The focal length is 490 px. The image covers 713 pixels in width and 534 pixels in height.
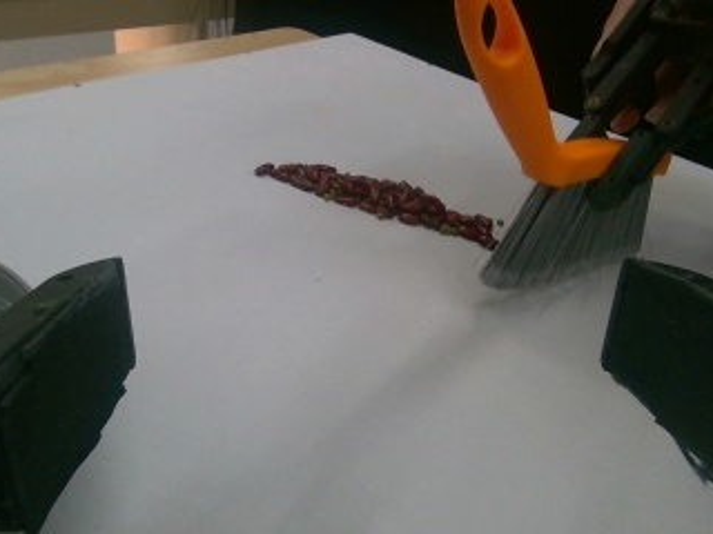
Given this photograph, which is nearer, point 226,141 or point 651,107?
point 651,107

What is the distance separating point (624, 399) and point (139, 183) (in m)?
0.29

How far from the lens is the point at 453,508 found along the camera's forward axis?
7.07 inches

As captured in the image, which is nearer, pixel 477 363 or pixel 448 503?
pixel 448 503

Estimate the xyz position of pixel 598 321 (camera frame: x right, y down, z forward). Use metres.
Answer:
(0.136, 0.031, 0.285)

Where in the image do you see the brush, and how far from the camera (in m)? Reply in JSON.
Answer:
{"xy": [558, 167], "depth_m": 0.237}

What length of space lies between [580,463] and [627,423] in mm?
39

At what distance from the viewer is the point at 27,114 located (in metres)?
0.33

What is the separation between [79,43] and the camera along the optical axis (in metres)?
1.42

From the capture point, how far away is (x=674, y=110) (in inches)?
9.81

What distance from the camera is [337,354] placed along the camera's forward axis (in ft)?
0.73

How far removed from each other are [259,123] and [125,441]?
0.958ft

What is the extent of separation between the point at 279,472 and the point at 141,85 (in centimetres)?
36.7

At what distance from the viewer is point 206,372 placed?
0.20 metres

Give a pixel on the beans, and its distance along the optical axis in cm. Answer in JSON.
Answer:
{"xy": [377, 194], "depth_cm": 33.6}

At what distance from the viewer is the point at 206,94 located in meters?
0.42

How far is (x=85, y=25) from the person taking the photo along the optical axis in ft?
4.57

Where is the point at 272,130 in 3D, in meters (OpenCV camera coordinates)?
(-0.069, -0.112, 0.392)
